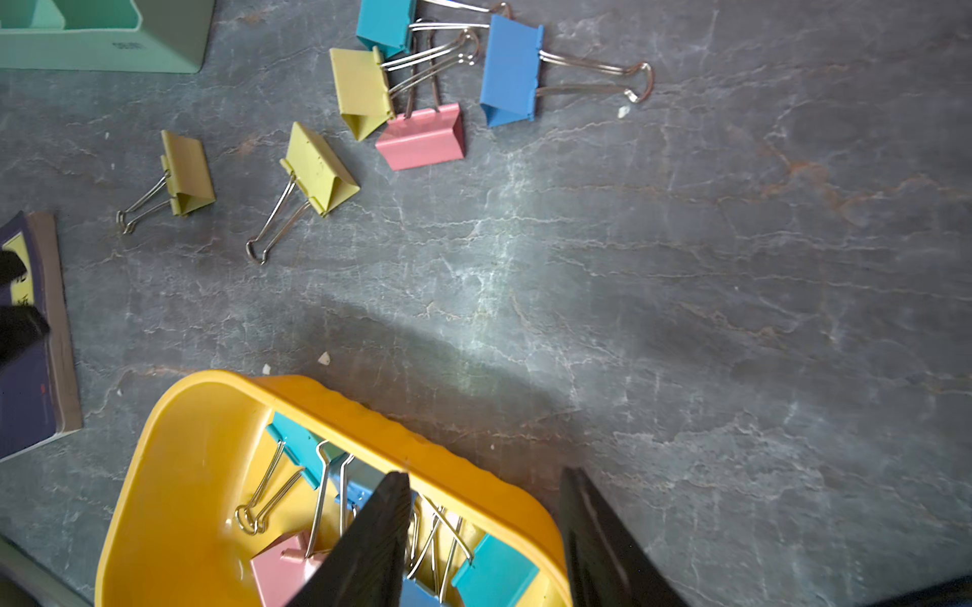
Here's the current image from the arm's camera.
Prompt: how far the pink binder clip @ <423, 137> from gripper fingers
Tell me briefly.
Response: I estimate 7.3 inches.

